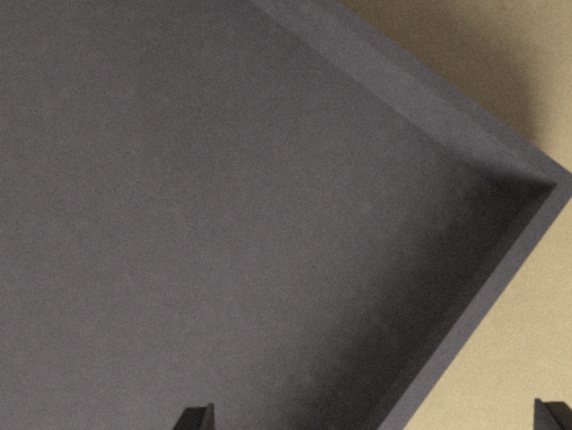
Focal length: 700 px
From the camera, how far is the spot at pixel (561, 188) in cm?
15.2 cm
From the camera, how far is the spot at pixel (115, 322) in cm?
16.6 cm
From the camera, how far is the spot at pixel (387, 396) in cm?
15.8 cm
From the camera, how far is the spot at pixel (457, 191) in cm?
17.4 cm
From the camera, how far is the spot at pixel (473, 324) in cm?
14.5 cm
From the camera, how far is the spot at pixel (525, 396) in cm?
16.6 cm
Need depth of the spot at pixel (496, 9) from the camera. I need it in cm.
18.8 cm
